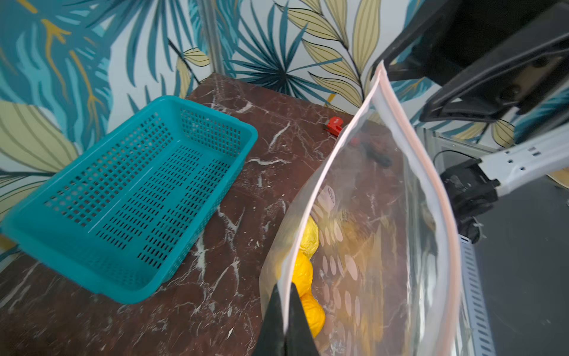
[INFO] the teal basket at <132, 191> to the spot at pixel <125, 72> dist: 26.6 cm
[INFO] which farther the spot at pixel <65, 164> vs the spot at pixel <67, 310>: The spot at pixel <65, 164>
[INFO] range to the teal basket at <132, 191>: 44.4 cm
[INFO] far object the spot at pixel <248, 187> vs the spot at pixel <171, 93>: The spot at pixel <171, 93>
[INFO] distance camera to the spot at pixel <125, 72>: 47.1 cm
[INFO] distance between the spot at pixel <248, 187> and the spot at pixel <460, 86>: 42.2 cm
